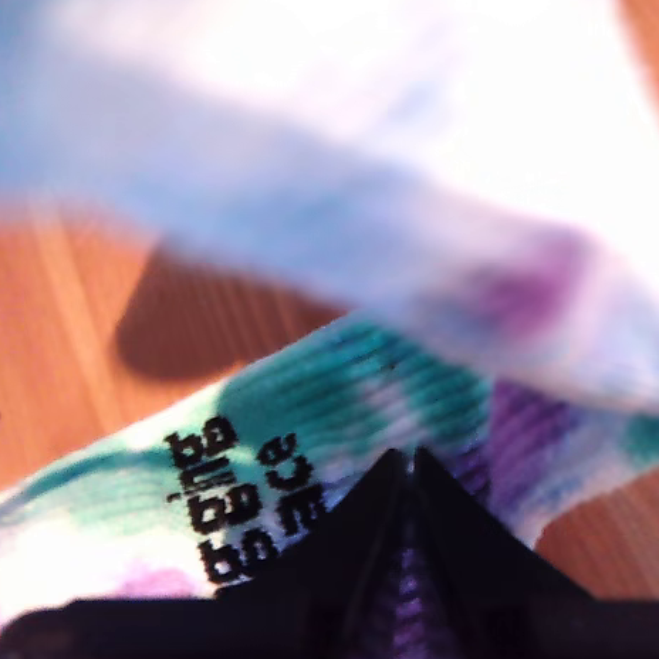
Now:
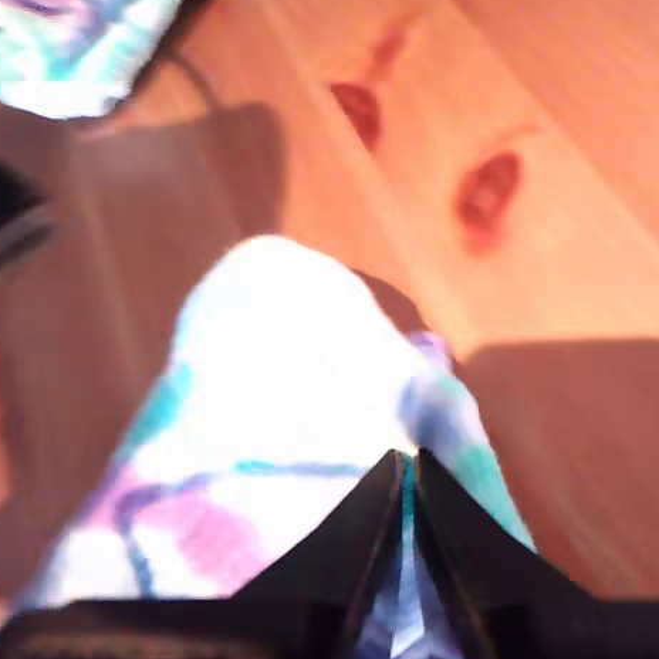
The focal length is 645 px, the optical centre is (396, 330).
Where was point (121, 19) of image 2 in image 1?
out of view
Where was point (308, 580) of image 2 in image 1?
on the gripper
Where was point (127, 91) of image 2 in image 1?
out of view
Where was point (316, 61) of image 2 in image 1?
out of view
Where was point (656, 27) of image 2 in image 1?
out of view
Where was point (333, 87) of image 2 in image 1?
out of view
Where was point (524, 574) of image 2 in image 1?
on the gripper
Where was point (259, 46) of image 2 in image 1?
out of view
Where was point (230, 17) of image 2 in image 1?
out of view
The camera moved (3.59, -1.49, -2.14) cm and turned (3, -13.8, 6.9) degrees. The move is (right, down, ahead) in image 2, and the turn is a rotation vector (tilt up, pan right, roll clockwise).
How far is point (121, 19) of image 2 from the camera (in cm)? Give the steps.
Match in image 1: out of view, so can't triangulate
Estimated depth ≈ 23.3 cm
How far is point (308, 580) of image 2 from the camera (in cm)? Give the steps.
Match in image 1: it moves with the camera, so can't triangulate
Estimated depth ≈ 8.2 cm
